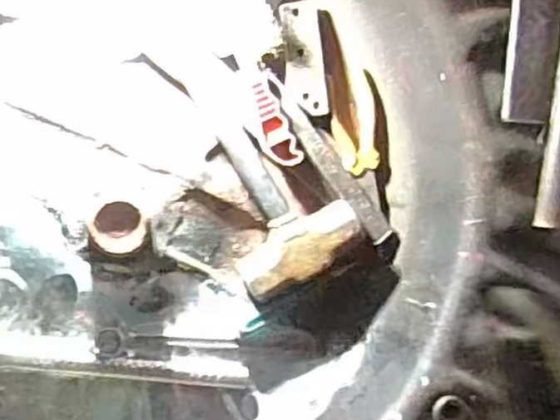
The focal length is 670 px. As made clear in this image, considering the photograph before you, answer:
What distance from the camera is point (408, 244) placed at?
0.724 m

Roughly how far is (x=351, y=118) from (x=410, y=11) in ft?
0.454

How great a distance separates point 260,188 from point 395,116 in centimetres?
16.6

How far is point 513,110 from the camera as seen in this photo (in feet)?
2.068

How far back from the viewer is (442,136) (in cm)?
66.1

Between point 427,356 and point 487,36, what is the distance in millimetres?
296

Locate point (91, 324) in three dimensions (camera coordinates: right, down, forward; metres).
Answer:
(-0.192, 0.116, 0.653)

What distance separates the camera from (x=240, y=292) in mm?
706

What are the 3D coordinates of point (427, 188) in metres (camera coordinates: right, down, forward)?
(0.143, -0.022, 0.691)

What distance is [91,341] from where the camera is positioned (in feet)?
2.130

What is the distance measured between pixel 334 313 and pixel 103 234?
0.912 ft

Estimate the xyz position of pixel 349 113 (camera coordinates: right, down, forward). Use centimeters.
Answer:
(7.0, -10.4, 73.3)

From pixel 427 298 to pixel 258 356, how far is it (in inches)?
7.34

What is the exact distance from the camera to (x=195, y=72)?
2.162 feet

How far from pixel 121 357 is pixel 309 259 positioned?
0.212 metres

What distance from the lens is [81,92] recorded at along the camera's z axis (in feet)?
2.074

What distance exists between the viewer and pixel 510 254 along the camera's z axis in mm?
648

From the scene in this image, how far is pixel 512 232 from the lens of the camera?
647 mm
